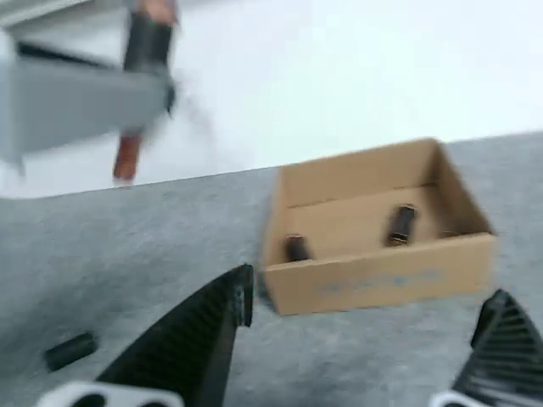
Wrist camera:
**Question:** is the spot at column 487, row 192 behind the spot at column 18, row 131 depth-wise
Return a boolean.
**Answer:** True

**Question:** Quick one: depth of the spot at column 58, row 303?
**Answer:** 14.6 inches

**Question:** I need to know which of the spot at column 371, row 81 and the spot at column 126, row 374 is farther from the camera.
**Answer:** The spot at column 371, row 81

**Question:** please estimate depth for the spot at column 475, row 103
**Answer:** 16.9 inches

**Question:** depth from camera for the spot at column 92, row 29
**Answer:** 17.3 inches

